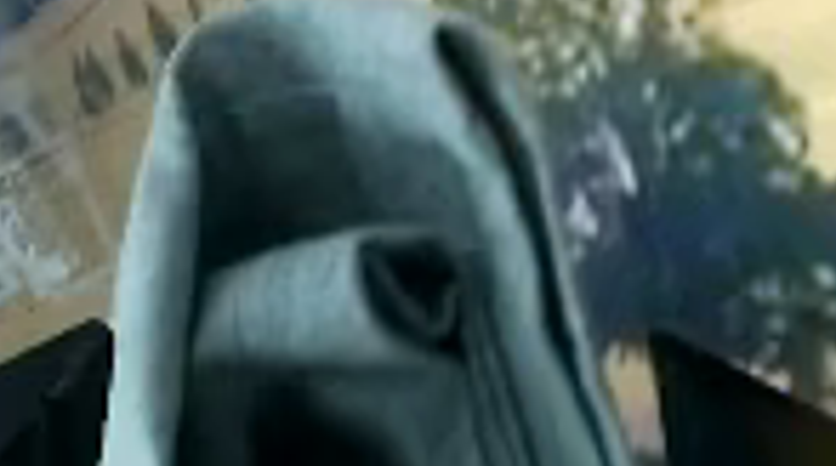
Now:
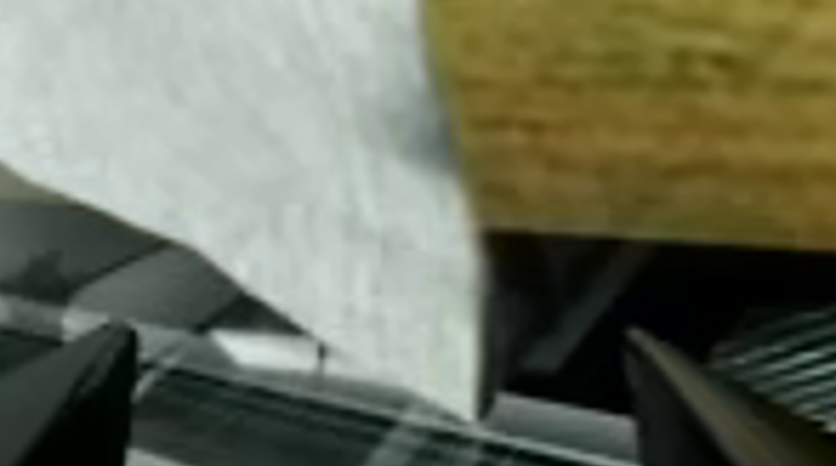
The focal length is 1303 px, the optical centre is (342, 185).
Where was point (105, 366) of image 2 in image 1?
on the gripper
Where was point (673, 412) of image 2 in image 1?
on the gripper
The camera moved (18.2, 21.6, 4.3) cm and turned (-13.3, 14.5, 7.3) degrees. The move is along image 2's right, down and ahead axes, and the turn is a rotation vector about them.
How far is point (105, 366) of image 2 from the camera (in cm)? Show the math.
Same point in image 1: it moves with the camera, so can't triangulate
Depth ≈ 15.0 cm
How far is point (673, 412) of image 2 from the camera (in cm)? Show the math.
Same point in image 1: it moves with the camera, so can't triangulate
Depth ≈ 14.4 cm
